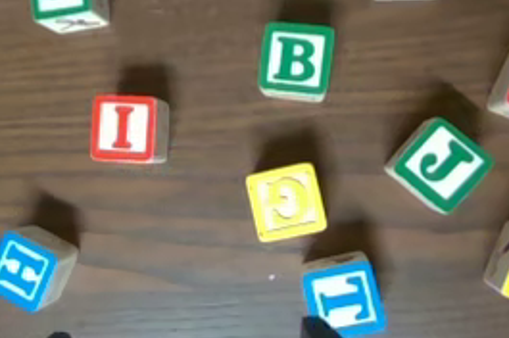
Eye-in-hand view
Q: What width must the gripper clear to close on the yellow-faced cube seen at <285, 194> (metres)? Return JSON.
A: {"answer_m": 0.030}
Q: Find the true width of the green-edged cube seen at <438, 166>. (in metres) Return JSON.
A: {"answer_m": 0.032}
